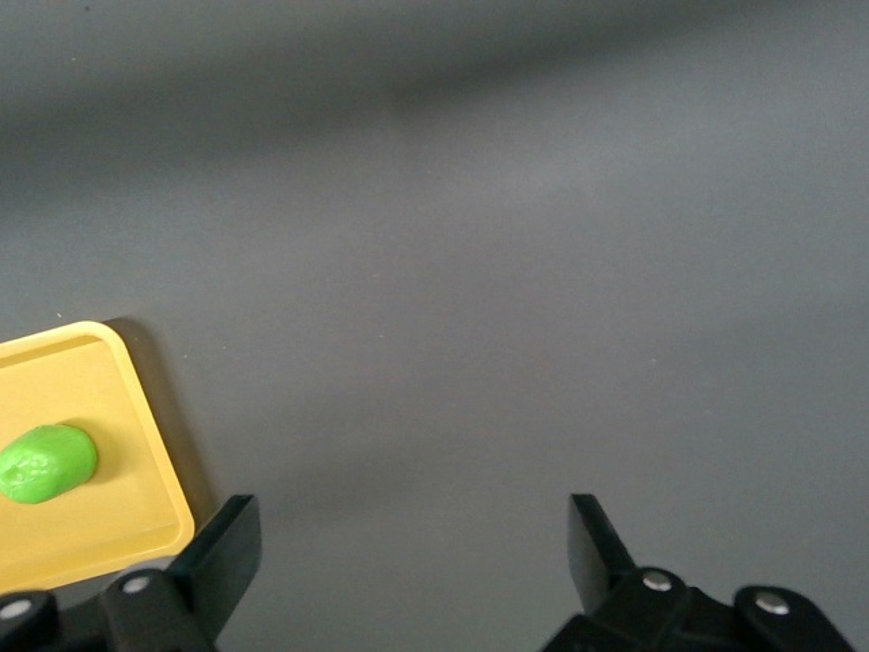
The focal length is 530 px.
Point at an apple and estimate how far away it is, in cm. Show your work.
Position in the image: (48, 465)
Endpoints: (29, 432), (59, 493)
Size in the image = sqrt((59 - 29)**2 + (493 - 432)**2) = 68 px
Physical size ~ 6.8 cm
Distance = focal length * physical size / size in the image = 530 * 6.8 / 68 = 53.0 cm
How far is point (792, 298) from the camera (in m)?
0.557
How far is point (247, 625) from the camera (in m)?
0.608
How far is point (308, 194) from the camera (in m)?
0.529
